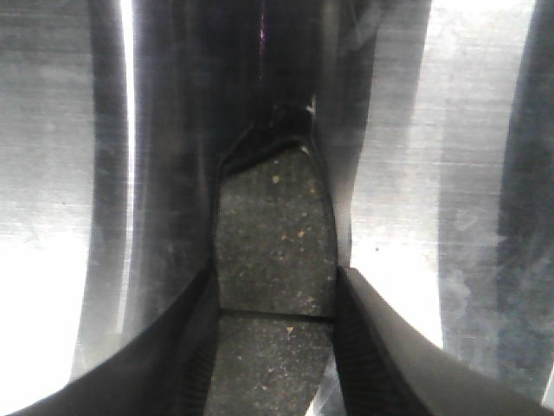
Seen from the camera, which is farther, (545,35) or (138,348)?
(545,35)

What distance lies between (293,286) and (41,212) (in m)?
0.09

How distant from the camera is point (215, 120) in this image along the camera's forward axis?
0.13 meters

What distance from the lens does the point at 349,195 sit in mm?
134

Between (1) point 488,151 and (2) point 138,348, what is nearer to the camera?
(2) point 138,348

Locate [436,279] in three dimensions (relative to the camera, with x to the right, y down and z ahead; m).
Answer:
(0.053, 0.029, 0.144)

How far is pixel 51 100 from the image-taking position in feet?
0.42

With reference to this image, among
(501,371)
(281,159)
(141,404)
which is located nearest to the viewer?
(141,404)

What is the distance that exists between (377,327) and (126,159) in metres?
0.09

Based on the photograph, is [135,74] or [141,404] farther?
[135,74]

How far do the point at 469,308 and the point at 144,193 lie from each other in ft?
0.38

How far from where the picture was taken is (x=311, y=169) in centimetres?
10.9

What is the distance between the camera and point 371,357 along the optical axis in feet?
0.27

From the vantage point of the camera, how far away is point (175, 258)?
0.14m

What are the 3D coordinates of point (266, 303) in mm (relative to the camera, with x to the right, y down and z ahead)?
(-3, 29, 115)

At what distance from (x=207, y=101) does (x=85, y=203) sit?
0.05m

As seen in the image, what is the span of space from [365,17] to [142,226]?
3.63 inches

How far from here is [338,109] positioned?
12.6 centimetres

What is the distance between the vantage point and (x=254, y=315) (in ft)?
0.38

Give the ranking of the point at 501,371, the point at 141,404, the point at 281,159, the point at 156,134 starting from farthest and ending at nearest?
1. the point at 501,371
2. the point at 156,134
3. the point at 281,159
4. the point at 141,404

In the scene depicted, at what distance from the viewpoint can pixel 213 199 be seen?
0.426 feet

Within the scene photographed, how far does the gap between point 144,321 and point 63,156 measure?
0.203ft

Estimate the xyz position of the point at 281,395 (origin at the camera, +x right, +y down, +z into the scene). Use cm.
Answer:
(0.1, 5.7, 12.3)
